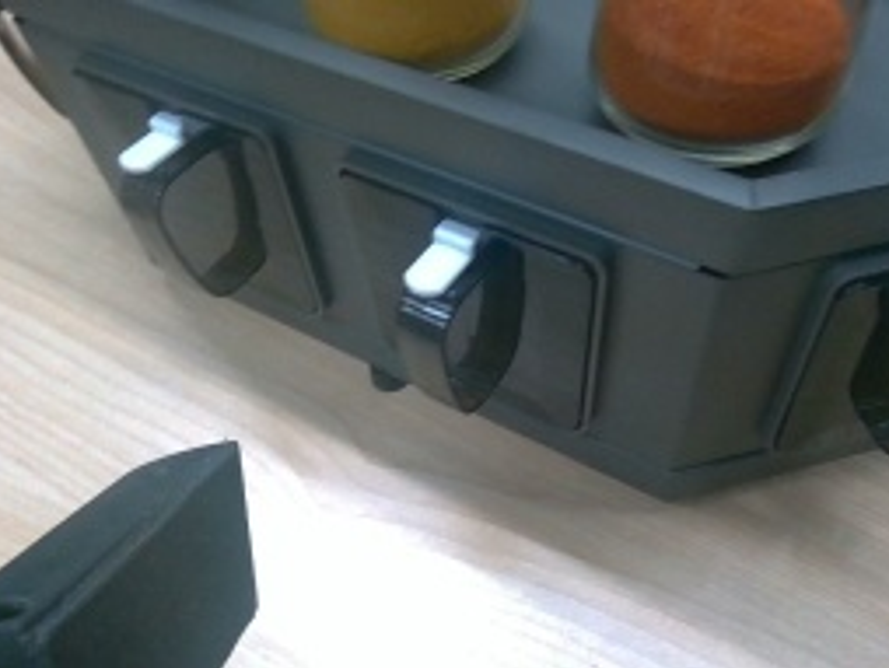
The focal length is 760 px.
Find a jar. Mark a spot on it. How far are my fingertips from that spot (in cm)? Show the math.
Where the fingertips would meet: pixel (590, 465), depth: about 11.2 cm
Jar: pixel (719, 71), depth: about 16.3 cm
Forward = object depth - fingertip depth = 16.3 - 11.2 = 5.1 cm
Right of the fingertips: about 3.2 cm
Down from the fingertips: about -8.2 cm
Total distance = sqrt(forward^2 + right^2 + down^2) = sqrt(5.1^2 + 3.2^2 + (-8.2)^2) = 10.2 cm
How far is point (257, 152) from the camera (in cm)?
21.6
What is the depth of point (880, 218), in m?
0.17
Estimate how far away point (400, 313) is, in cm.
19.6
